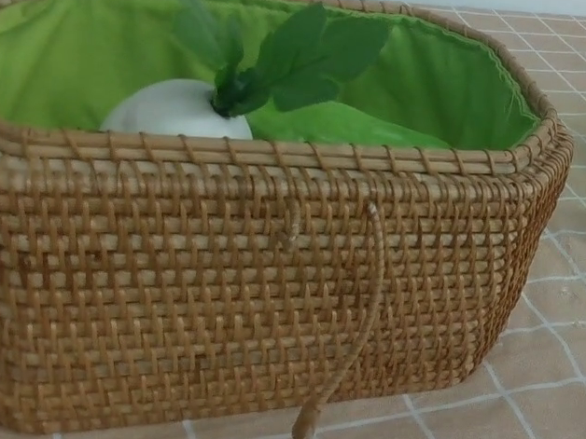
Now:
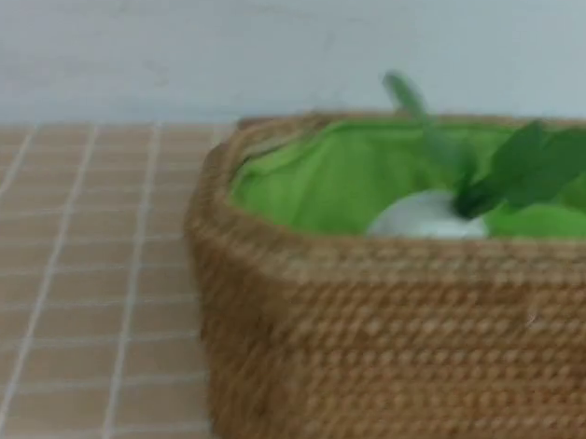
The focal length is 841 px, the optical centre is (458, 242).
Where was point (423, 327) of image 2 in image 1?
[169, 243]
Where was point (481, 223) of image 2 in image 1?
[243, 122]
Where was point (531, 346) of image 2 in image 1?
[293, 262]
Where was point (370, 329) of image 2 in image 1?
[104, 245]
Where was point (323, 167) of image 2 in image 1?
[52, 39]
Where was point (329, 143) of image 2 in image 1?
[64, 5]
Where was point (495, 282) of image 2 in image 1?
[256, 192]
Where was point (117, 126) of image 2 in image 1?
out of view
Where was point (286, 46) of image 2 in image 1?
out of view
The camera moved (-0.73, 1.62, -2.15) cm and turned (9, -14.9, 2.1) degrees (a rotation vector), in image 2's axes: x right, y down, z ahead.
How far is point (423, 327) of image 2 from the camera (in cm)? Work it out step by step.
In image 1: (169, 243)
Lens distortion: small
With the camera's turn undone = (169, 243) rotated by (-9, 14.9, -2.1) degrees = (399, 380)
Shift in y = 380 - 327 = 53 px
Pixels from centre = 380 - 242 = 138 px
Depth = (focal length * move down - pixels from centre * move ahead) / shift = (841 * 1.62 - 138 * (-2.15)) / 53 = (1362.42 - (-296.7)) / 53 = 1659.12 / 53 = 31.3 cm
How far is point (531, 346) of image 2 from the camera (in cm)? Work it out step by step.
In image 1: (293, 262)
Lens distortion: small
With the camera's turn undone = (293, 262) rotated by (-9, 14.9, -2.1) degrees = (517, 397)
Shift in y = 397 - 346 = 51 px
Pixels from centre = 397 - 242 = 155 px
Depth = (focal length * move down - pixels from centre * move ahead) / shift = (841 * 1.62 - 155 * (-2.15)) / 51 = (1362.42 - (-333.25)) / 51 = 1695.67 / 51 = 33.2 cm
